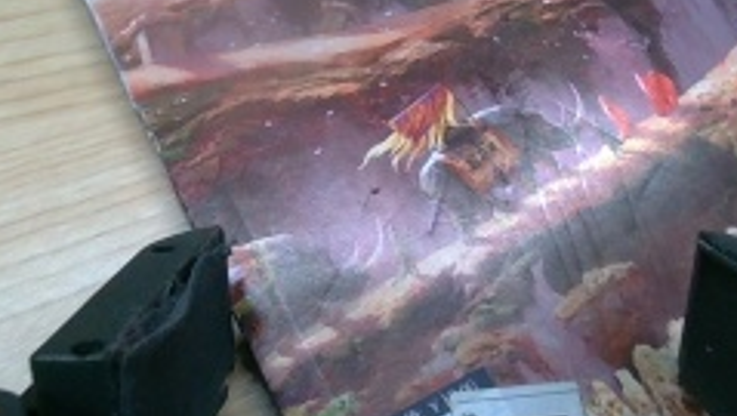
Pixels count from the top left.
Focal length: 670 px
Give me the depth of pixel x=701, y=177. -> I'd estimate 114 mm.
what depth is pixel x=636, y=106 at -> Its depth is about 125 mm.
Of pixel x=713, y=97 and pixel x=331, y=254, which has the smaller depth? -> Pretty sure it's pixel x=331, y=254.
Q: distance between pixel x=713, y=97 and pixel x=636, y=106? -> They're about 17 mm apart.
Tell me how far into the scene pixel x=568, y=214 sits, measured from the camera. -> Pixel x=568, y=214 sits about 108 mm away.
